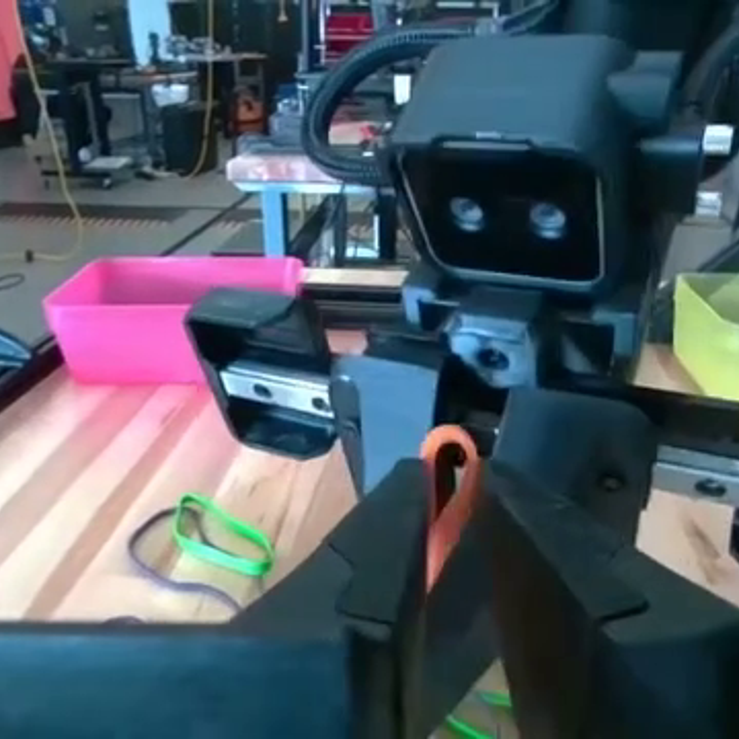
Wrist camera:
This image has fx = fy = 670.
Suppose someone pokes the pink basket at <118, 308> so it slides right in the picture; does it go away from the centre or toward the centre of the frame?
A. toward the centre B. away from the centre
A

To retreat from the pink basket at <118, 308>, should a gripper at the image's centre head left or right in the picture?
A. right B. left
A

